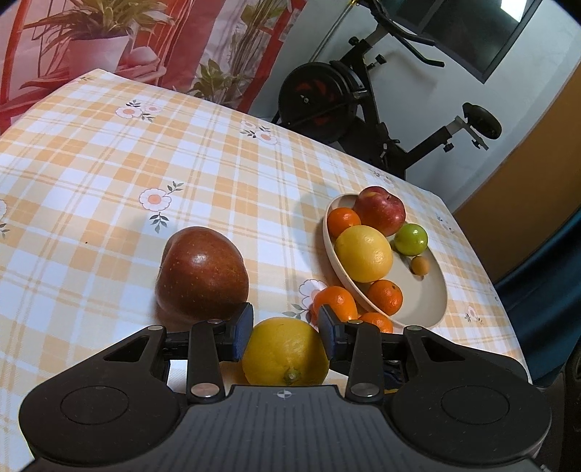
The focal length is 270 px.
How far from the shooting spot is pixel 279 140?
1.350 ft

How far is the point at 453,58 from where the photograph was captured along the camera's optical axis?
3.264ft

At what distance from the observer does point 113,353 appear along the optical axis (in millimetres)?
72

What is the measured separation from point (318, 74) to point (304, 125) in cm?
30.1

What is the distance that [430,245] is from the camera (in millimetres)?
428

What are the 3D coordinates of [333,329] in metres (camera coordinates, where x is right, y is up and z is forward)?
(0.021, -0.036, 0.111)

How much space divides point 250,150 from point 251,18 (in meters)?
0.594

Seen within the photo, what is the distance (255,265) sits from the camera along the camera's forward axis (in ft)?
0.776

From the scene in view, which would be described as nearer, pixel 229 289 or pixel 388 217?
pixel 229 289

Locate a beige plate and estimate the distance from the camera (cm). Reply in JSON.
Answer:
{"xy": [431, 290], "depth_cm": 32.0}

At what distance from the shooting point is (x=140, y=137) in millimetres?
270

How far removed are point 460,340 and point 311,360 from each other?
0.302 m

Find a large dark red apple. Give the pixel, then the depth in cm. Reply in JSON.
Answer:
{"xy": [202, 272], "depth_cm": 14.2}

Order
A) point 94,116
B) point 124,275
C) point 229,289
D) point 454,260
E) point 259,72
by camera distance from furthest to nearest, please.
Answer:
point 259,72
point 454,260
point 94,116
point 124,275
point 229,289

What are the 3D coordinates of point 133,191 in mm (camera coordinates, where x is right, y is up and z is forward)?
(-141, 50, 221)

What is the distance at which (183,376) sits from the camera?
148mm

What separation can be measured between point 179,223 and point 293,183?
169mm

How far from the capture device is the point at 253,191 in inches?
11.77

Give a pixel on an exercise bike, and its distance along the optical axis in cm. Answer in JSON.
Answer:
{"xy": [363, 108], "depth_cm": 116.7}

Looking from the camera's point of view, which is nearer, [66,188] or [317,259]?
[66,188]

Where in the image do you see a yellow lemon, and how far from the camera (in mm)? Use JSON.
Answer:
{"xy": [285, 350], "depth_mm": 130}
